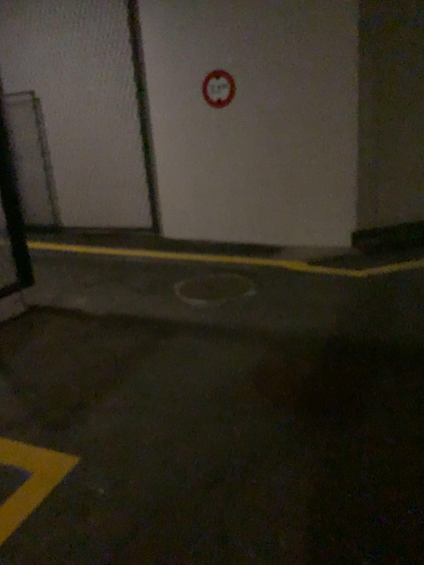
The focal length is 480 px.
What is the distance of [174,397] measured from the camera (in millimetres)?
2736

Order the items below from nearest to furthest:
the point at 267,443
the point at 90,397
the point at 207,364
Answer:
1. the point at 267,443
2. the point at 90,397
3. the point at 207,364

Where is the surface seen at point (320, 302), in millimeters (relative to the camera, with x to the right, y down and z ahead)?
(907, 217, 3979)

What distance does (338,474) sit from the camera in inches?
81.6

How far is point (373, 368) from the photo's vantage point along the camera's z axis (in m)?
2.92

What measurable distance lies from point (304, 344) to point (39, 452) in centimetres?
180

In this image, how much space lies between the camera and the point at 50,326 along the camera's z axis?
3.82 m

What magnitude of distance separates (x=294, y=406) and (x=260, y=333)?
0.95m

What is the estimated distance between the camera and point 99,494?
2047 mm

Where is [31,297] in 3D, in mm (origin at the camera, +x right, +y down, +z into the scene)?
(-1676, 202, 4457)

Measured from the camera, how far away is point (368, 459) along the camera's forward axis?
2.16 m

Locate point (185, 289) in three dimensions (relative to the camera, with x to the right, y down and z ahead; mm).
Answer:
(-238, 120, 4457)

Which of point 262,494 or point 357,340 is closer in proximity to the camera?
point 262,494

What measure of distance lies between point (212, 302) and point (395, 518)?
2.49 metres

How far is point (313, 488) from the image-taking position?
78.9 inches

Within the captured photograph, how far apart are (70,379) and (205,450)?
3.70ft

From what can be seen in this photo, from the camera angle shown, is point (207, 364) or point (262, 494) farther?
point (207, 364)

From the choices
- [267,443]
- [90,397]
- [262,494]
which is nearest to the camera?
[262,494]

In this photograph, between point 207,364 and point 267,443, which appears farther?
point 207,364

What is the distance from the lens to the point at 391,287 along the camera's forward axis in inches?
165

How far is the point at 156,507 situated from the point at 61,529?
377mm

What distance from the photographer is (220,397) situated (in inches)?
107

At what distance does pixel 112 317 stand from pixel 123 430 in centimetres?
157
